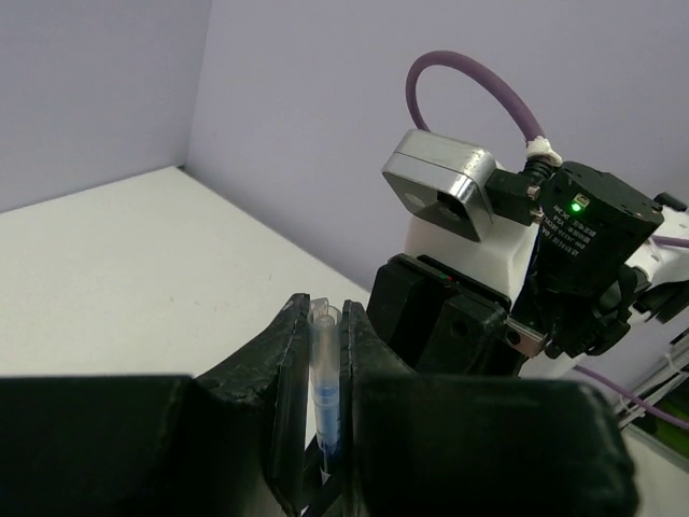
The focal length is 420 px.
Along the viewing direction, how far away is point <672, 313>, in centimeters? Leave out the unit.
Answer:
45.5
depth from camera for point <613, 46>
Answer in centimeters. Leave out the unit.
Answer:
54.6
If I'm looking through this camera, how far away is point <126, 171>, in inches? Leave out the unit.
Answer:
32.9
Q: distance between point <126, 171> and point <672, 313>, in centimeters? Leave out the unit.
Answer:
90.8
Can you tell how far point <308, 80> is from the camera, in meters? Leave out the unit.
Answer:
0.751
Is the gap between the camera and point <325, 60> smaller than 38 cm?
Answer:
nope
